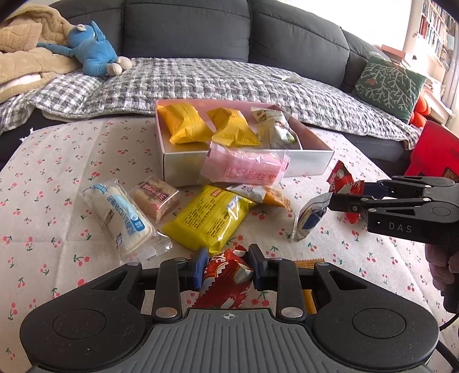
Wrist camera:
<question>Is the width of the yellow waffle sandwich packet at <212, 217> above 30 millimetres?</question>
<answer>yes</answer>
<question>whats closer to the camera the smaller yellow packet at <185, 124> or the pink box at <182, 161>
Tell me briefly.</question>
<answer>Closer: the pink box</answer>
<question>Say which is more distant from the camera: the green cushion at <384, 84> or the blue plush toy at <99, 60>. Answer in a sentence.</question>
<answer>The farther one is the green cushion.</answer>
